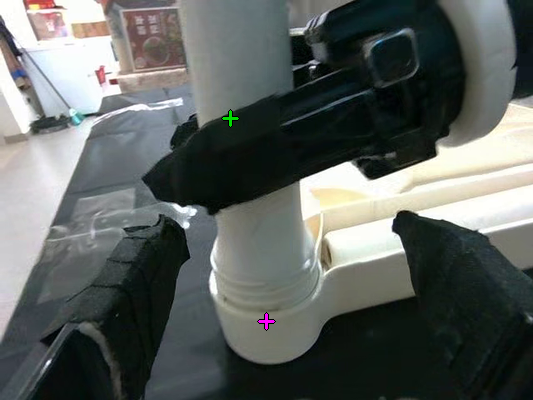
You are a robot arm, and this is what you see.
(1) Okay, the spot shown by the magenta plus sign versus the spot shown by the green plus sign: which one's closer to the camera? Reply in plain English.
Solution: The spot shown by the green plus sign, it seems.
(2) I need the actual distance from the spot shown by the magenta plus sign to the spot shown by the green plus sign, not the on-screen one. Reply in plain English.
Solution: It comes to 10.2 centimetres.
